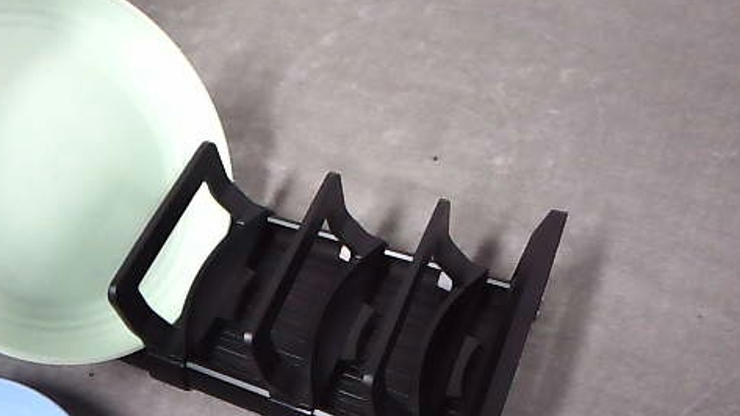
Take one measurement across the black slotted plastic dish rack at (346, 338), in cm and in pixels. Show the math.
Real size ≈ 18.3 cm
Opposite edges: (140, 233), (519, 354)
Size in pixels = sqrt((519 - 140)^2 + (354 - 233)^2) = 398 px
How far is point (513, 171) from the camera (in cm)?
43.0
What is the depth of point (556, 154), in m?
0.432
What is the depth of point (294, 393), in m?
0.346
